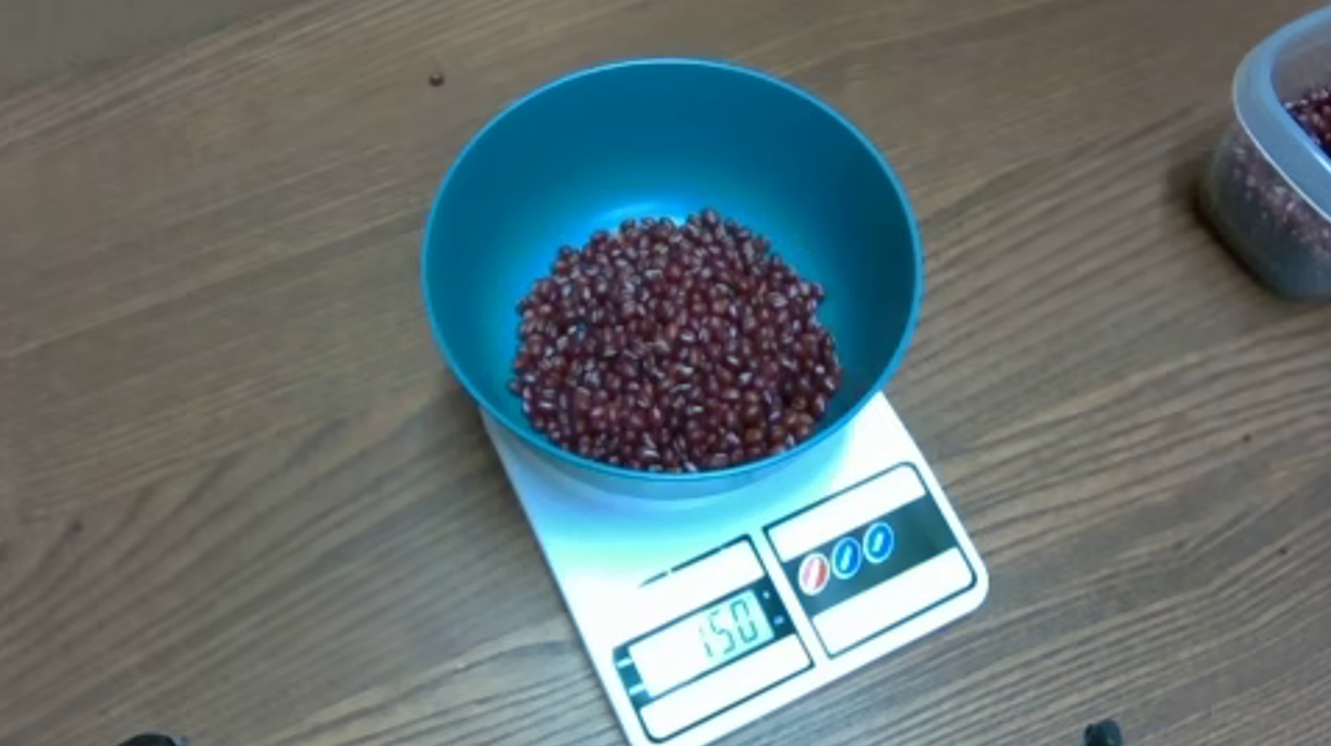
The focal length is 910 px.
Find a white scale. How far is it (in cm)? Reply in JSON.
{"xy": [747, 591], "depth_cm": 34.4}
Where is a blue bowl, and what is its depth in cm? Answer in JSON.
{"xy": [652, 137], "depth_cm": 35.7}
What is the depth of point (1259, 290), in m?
0.418
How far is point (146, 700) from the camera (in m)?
0.348
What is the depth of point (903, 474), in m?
0.360
